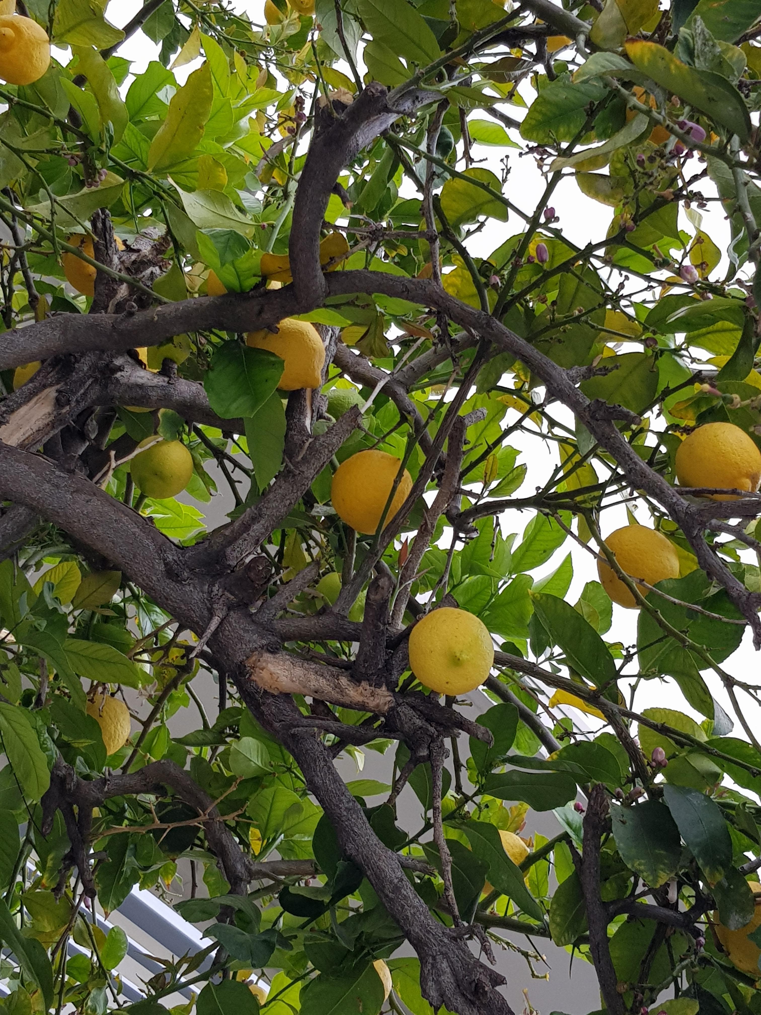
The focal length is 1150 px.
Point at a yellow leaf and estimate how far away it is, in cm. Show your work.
Location: (183, 122)
Endpoints: (157, 172), (210, 68)
Size in pixels = √((210 − 157)² + (172 − 68)²) = 117 px
Actual size ≈ 9.6 cm
Distance = focal length × actual size / size in pixels = 1150 × 9.6 / 117 = 94.4 cm
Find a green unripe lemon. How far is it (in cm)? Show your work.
Location: (161, 469)
Endpoints: (135, 485), (189, 452)
Size in pixels = √((189 − 135)² + (485 − 452)²) = 63 px
Actual size ≈ 6.3 cm
Distance = focal length × actual size / size in pixels = 1150 × 6.3 / 63 = 115.0 cm
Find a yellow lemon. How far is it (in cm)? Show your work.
Location: (451, 651)
Endpoints: (431, 610), (470, 690)
Size in pixels = √((470 − 431)² + (690 − 610)²) = 89 px
Actual size ≈ 6.4 cm
Distance = focal length × actual size / size in pixels = 1150 × 6.4 / 89 = 82.7 cm
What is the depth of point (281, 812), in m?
1.16
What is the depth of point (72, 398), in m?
1.02
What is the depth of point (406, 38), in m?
0.79
